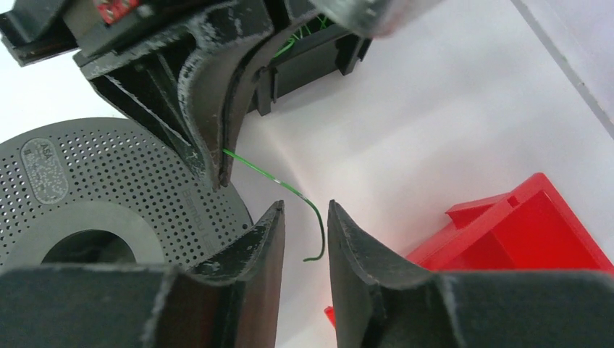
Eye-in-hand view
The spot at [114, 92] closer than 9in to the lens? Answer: yes
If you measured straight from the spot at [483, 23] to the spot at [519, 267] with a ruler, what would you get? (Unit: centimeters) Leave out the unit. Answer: 26.1
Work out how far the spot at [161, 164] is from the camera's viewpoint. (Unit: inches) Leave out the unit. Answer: 7.9
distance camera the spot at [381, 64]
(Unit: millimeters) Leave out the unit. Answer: 315
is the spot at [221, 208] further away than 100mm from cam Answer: yes
